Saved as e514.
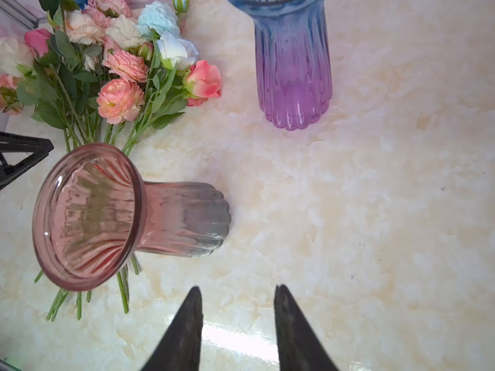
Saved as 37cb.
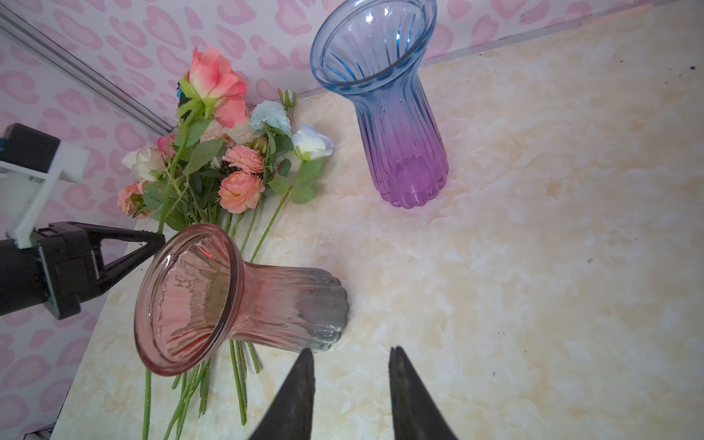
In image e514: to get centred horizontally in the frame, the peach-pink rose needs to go right.
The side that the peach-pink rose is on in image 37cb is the left.
